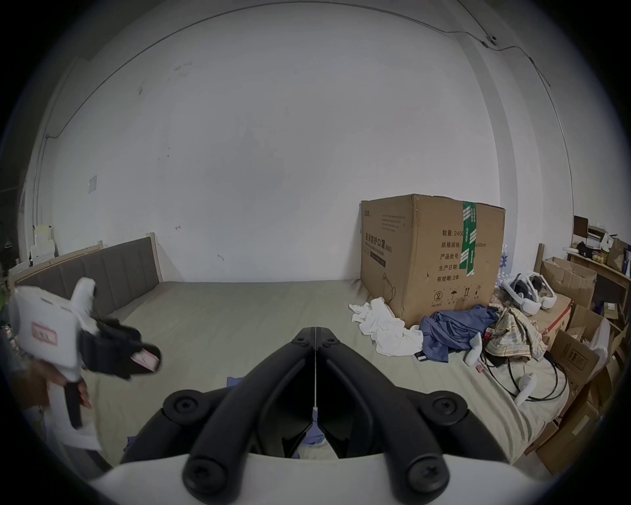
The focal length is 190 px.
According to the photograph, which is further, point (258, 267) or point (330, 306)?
point (258, 267)

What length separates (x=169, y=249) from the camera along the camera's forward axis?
112.2 centimetres

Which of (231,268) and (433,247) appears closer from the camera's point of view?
(433,247)

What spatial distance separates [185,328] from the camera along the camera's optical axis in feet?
2.032

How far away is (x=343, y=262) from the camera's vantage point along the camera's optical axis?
1199mm

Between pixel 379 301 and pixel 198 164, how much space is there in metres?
1.346

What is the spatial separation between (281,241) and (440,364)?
1027 millimetres

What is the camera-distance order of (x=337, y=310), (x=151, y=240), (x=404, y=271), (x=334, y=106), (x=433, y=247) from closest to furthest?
(x=433, y=247), (x=404, y=271), (x=337, y=310), (x=334, y=106), (x=151, y=240)

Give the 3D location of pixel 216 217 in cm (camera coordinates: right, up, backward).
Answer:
(-64.2, 23.0, -109.8)

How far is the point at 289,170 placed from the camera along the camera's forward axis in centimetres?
105.7

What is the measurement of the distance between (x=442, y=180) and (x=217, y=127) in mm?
1629

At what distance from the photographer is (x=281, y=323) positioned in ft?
2.328

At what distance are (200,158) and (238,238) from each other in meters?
0.618

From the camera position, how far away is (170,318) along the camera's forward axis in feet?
2.190

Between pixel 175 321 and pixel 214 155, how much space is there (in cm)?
101.4

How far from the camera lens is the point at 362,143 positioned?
103.2cm

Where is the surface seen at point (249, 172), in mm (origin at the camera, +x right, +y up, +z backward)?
(-408, 500, -1046)

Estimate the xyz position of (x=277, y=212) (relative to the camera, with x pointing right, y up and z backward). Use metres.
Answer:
(-0.231, 0.246, -1.112)

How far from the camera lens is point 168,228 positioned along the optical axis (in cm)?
108.9

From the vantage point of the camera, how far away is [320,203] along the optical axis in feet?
3.647

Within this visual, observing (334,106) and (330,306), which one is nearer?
(330,306)

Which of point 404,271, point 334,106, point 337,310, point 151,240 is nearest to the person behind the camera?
point 404,271

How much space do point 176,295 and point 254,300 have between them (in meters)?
0.533
